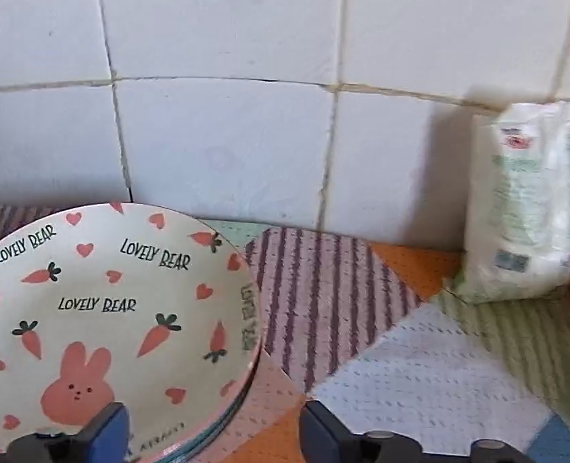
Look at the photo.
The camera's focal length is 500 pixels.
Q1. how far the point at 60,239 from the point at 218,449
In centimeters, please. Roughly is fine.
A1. Just about 18 centimeters.

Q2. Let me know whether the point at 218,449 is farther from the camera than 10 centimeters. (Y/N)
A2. Y

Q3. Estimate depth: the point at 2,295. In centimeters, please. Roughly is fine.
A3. About 29 centimeters from the camera.

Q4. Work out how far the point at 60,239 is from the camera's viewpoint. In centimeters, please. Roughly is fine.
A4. I'd say 32 centimeters.

